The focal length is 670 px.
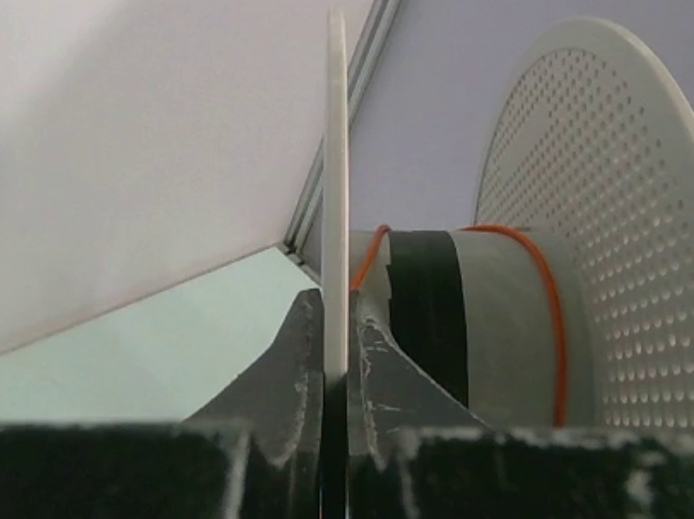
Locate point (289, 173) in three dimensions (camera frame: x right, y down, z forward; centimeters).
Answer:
(-8.8, -13.3, 102.0)

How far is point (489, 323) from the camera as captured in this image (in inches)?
6.46

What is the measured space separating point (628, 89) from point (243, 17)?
66.4 cm

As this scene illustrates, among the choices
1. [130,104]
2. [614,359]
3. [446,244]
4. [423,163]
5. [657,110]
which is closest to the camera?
[657,110]

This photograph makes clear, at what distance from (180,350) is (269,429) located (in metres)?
0.822

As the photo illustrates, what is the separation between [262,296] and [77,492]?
0.973 meters

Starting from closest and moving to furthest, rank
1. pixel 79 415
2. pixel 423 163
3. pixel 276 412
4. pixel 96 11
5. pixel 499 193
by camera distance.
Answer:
pixel 276 412, pixel 499 193, pixel 96 11, pixel 79 415, pixel 423 163

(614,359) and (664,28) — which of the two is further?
(664,28)

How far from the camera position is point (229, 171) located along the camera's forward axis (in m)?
0.900

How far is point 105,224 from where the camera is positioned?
77.9 centimetres

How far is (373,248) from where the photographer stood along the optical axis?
6.78 inches

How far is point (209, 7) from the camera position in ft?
2.256

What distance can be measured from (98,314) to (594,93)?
814 mm

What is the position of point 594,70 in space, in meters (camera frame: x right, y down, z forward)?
(0.058, -0.044, 0.154)

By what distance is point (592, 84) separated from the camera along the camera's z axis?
154 mm

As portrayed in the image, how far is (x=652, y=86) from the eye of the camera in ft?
0.430

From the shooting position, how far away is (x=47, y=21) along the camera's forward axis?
55.8cm

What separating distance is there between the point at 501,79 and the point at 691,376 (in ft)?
2.564

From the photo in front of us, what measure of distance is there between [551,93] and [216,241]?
0.842m

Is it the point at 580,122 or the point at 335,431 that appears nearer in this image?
the point at 335,431

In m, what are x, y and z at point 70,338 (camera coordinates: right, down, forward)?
(-0.338, 0.097, 0.819)

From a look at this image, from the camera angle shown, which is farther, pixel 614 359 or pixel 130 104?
pixel 130 104

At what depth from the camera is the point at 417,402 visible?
0.287 feet
